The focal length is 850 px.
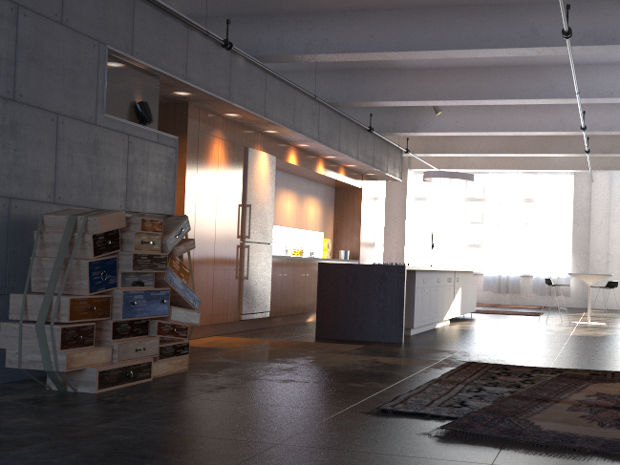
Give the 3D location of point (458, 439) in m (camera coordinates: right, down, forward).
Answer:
(0.81, 1.13, 4.55)

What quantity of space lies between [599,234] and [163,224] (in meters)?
17.9

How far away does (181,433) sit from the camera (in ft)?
15.0

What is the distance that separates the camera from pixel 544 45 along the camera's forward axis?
938cm

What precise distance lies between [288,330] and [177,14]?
16.4 ft

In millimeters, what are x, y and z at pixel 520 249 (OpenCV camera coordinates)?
(5858, 476, 23205)

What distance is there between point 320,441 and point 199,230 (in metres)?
5.89

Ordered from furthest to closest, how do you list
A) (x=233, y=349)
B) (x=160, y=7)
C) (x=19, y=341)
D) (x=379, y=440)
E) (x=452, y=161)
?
1. (x=452, y=161)
2. (x=233, y=349)
3. (x=160, y=7)
4. (x=19, y=341)
5. (x=379, y=440)

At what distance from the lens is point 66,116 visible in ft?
22.6

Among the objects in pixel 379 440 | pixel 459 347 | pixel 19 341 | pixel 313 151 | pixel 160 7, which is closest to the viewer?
pixel 379 440

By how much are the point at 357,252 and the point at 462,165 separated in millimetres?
6051

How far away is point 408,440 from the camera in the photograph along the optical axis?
4504mm

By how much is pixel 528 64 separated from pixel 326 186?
5050mm

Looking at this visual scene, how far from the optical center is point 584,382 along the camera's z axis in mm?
6833

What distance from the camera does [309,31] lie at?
10.3 m

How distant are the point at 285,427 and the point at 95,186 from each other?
3296 millimetres

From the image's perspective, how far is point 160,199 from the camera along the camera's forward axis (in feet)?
27.1

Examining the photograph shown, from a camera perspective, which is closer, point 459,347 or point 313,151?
point 459,347

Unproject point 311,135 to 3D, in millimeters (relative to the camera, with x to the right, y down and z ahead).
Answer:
(32, -1391, 12187)

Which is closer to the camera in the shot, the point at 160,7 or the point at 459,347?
the point at 160,7

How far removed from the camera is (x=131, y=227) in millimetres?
6459

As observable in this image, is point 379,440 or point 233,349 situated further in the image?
point 233,349

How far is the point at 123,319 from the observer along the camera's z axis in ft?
20.7
